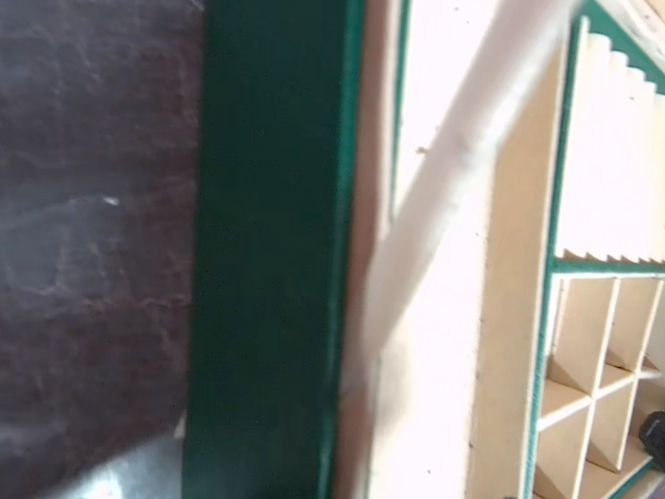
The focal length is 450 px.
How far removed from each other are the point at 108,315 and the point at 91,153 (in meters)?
0.034

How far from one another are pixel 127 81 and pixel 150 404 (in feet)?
0.235

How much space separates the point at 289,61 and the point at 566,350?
13.5 cm

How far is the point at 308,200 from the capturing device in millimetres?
80

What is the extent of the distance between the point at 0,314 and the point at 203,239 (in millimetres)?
42

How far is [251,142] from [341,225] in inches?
1.28

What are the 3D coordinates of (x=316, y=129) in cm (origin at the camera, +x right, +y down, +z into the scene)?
(-0.3, -1.9, 7.9)

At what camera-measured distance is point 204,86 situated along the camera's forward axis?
0.374 ft

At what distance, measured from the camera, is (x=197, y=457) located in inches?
4.44

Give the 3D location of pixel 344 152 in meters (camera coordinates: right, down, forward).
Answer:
(0.002, -0.015, 0.074)

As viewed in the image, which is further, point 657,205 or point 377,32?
point 657,205

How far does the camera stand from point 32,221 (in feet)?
0.319

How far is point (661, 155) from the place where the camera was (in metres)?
0.178

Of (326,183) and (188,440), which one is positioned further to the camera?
(188,440)

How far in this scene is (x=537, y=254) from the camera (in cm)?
11.7

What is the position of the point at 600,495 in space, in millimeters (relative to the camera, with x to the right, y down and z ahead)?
(104, 89, 166)

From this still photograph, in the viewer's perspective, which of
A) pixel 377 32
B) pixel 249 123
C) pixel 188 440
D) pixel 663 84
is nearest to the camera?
pixel 377 32

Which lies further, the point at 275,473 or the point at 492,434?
the point at 492,434

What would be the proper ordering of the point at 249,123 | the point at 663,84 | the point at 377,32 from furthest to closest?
the point at 663,84 > the point at 249,123 > the point at 377,32

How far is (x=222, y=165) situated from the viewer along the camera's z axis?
10.5 centimetres

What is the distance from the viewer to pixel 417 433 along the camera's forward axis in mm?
116

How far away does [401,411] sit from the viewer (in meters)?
0.112

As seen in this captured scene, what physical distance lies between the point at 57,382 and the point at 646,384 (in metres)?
0.245
